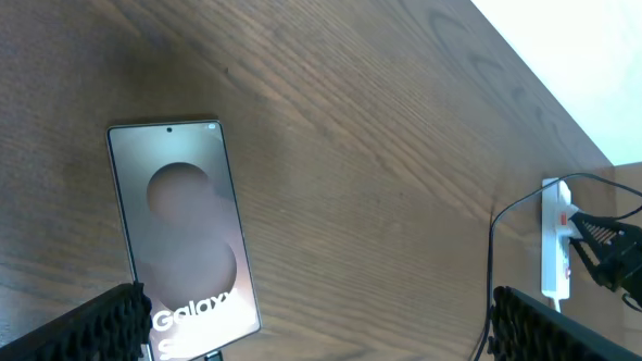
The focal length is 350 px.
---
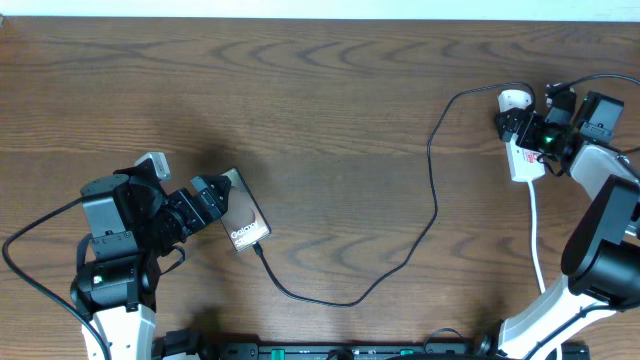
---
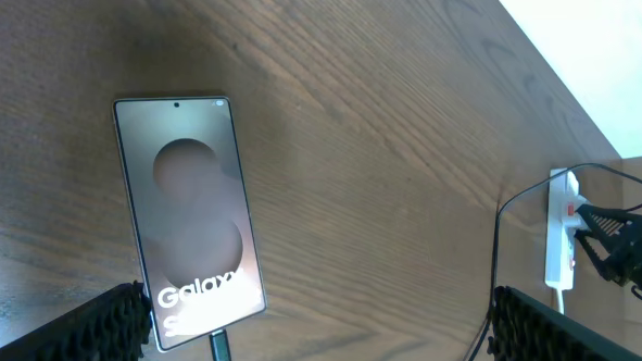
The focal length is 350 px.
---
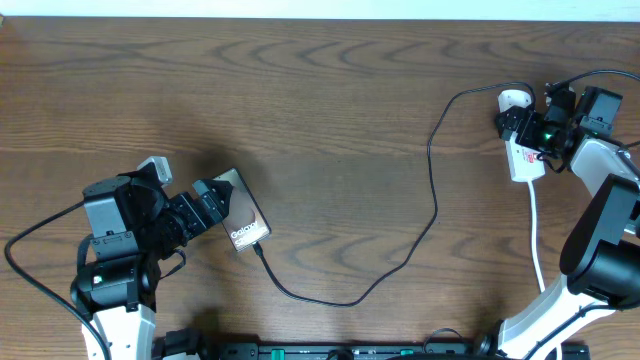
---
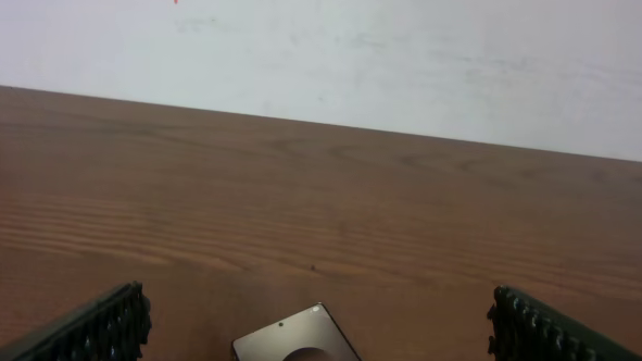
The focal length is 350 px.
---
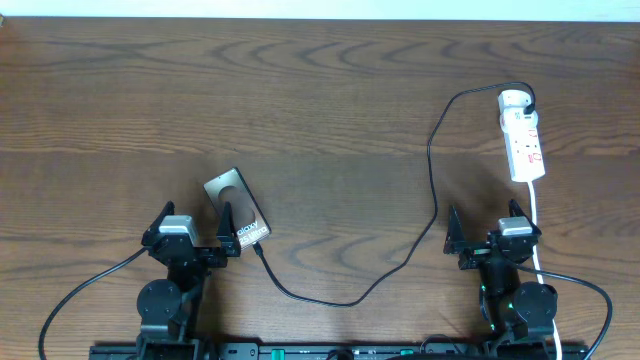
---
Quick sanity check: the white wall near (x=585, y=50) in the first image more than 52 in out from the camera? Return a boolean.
false

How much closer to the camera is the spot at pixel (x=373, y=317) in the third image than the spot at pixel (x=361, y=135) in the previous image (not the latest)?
10.0 in

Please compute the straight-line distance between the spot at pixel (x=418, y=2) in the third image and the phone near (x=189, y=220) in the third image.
around 14.8 in

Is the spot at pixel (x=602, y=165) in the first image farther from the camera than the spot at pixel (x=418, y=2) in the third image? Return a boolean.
true

